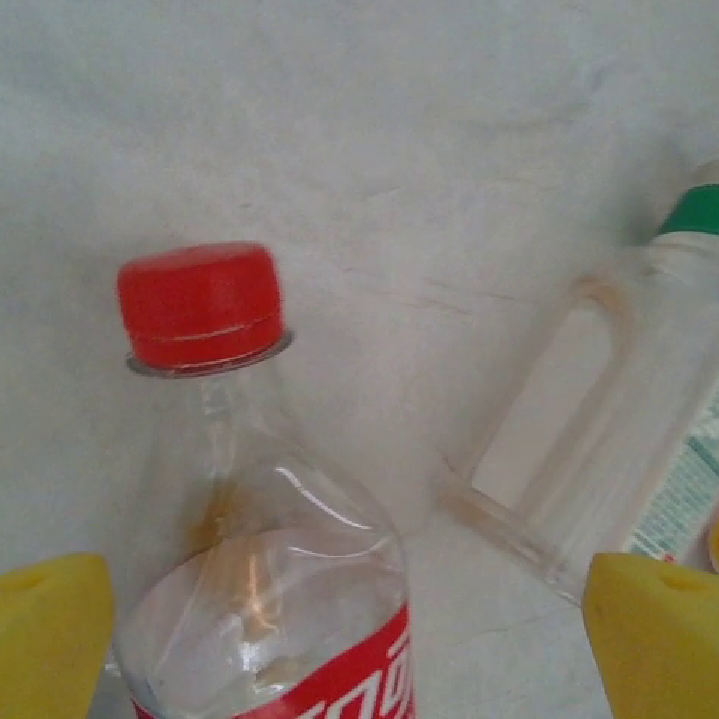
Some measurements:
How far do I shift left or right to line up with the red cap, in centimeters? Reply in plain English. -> My estimate is 2.5 centimetres left.
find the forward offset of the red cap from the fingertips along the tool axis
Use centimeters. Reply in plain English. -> 2.7 centimetres in the pointing direction.
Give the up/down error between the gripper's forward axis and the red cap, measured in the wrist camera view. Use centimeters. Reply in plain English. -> Jog 3.7 centimetres up.
